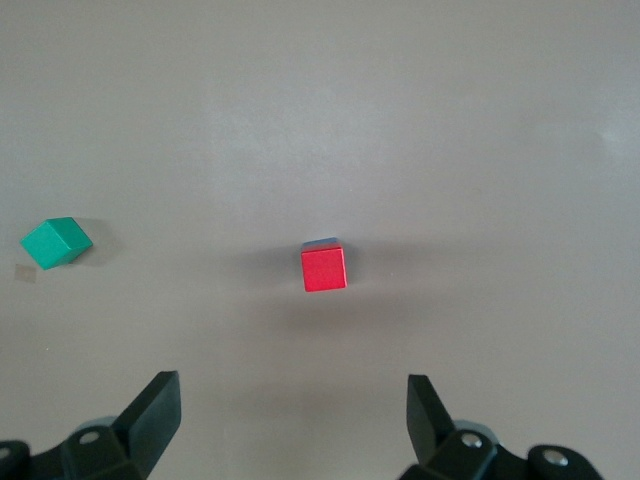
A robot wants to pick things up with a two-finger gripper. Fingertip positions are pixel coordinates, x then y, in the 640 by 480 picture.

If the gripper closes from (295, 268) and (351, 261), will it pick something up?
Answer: Yes

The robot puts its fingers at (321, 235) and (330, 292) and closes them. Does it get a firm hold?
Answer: Yes

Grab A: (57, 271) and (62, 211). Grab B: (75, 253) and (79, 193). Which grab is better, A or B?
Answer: A

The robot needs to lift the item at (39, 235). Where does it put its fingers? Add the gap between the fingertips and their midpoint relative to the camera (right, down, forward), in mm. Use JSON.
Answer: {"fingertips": [[60, 211], [60, 271]], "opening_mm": 83, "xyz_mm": [-361, 0, 528]}

